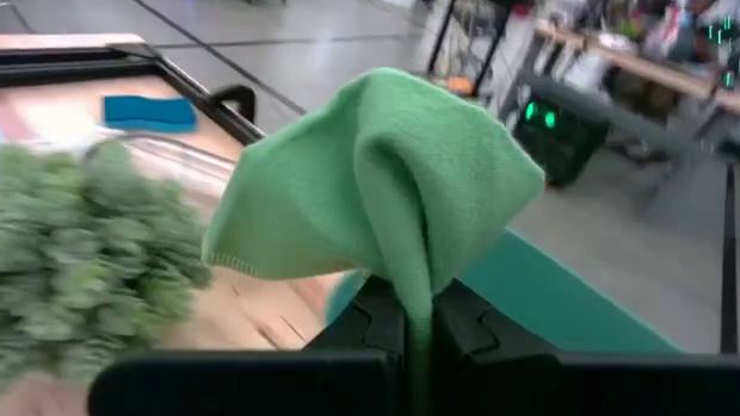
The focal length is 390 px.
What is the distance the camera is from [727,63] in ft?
7.369

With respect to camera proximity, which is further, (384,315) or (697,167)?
(697,167)

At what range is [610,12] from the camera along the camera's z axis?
247.1 cm

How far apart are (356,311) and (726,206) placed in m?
4.119

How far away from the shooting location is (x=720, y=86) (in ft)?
6.892

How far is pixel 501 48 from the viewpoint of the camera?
3448 mm

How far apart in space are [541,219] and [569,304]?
7.037 ft

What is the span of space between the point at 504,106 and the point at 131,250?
3.043m

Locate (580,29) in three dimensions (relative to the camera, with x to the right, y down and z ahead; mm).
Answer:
(1373, -1166, 2501)

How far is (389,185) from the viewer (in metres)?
0.087

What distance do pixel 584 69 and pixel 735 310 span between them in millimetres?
1659

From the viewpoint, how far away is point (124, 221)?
20.1 centimetres

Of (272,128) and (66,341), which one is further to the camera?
(272,128)

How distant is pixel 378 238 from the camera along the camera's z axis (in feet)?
0.294

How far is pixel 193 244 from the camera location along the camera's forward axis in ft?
0.761

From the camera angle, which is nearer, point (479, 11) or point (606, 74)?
point (606, 74)

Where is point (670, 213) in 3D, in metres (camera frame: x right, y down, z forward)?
(2.124, 0.042, 2.713)

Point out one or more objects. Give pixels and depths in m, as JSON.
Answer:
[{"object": "green cloth", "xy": [378, 187], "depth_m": 0.087}]
